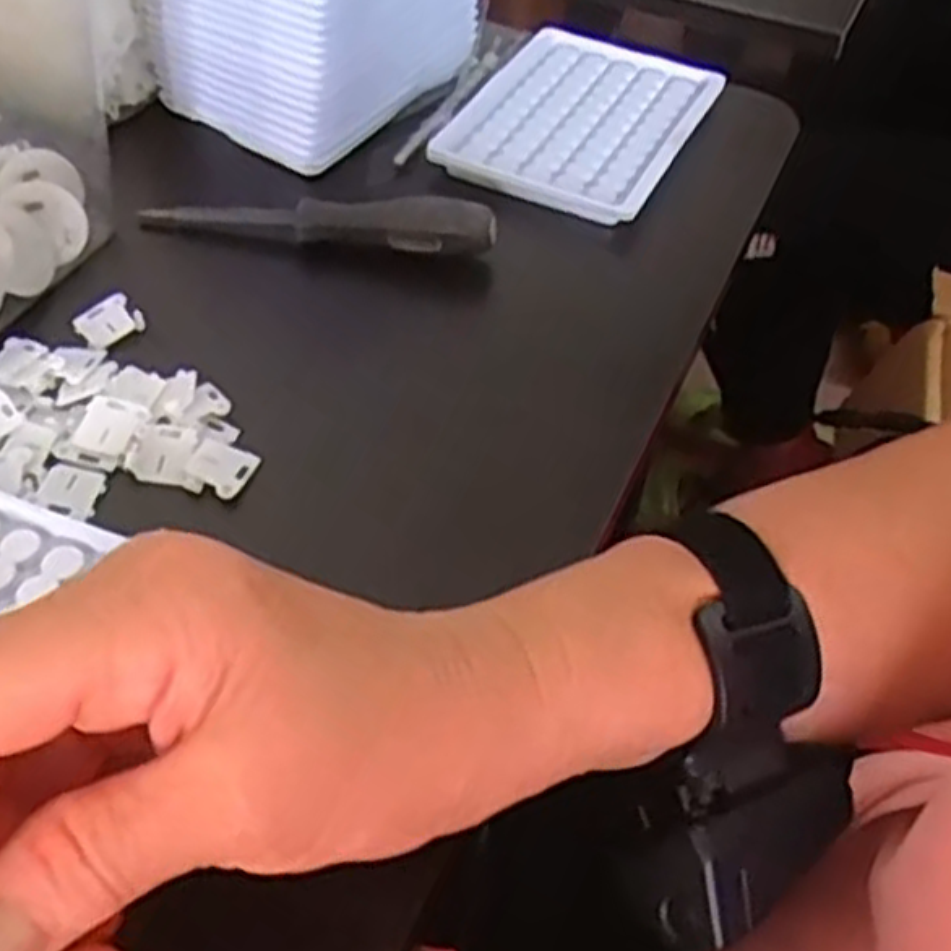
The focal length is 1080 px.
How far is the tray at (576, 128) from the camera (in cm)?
50.2
